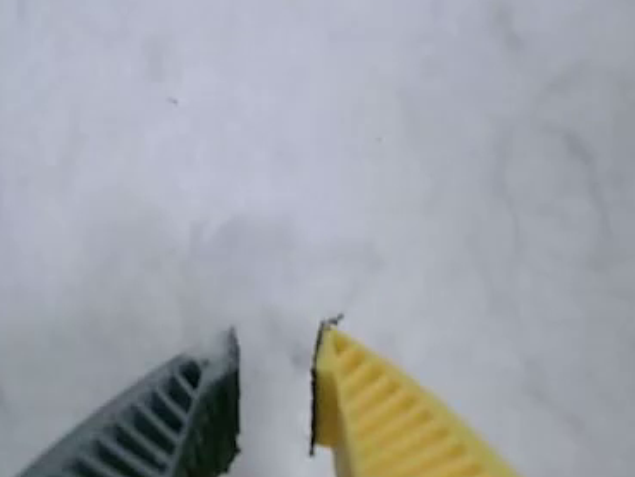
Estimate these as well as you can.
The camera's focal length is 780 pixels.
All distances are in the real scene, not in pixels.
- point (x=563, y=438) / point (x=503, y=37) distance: 8 centimeters
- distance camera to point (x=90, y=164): 15 centimeters
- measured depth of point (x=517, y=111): 15 centimeters
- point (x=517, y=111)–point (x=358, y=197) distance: 3 centimeters
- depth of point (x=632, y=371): 14 centimeters
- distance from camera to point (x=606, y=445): 14 centimeters
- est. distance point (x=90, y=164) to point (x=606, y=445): 11 centimeters
